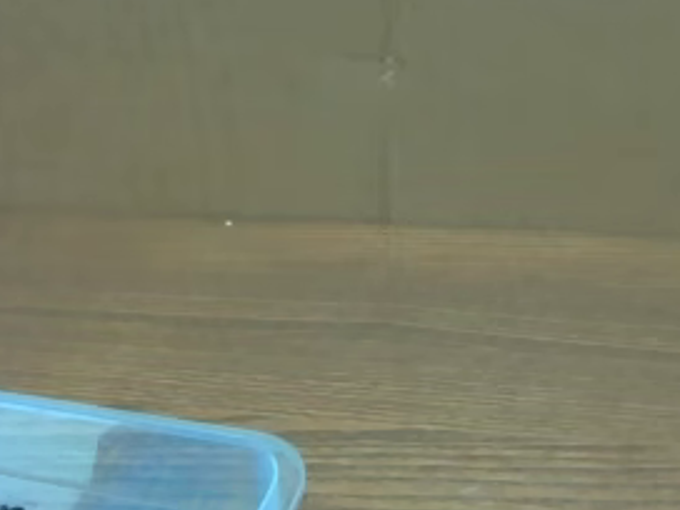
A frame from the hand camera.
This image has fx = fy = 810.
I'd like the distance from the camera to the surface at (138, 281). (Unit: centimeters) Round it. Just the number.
58
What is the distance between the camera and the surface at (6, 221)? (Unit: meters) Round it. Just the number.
0.69
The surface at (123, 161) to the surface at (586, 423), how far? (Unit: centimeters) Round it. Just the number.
43
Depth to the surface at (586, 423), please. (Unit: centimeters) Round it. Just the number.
40
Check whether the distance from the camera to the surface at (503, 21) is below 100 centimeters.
Yep.
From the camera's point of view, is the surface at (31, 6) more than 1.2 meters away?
Nope.
